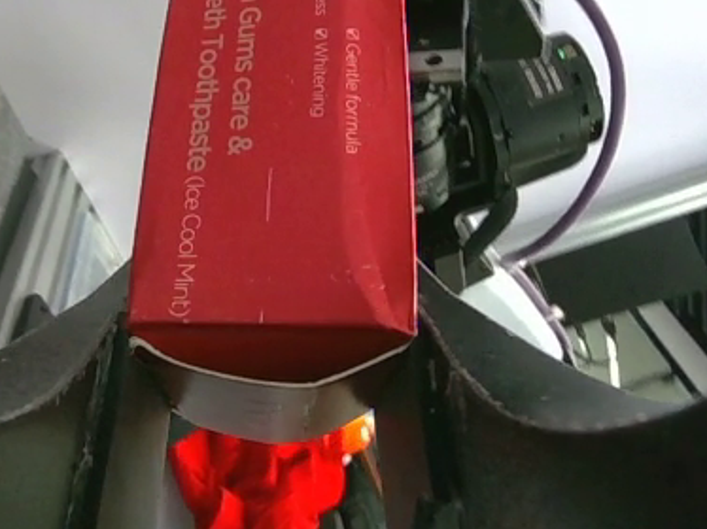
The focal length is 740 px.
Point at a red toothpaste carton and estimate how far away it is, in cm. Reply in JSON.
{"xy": [273, 267], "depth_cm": 9.7}
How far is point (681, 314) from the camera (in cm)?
485.1
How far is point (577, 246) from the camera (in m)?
0.983
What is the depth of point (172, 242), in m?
0.100
